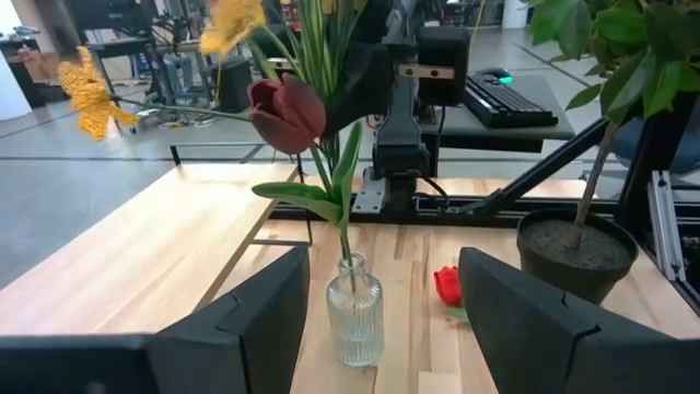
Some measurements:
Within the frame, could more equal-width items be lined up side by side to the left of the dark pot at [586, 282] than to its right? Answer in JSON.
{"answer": "yes"}

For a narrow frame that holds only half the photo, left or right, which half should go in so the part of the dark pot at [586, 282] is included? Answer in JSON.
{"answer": "right"}

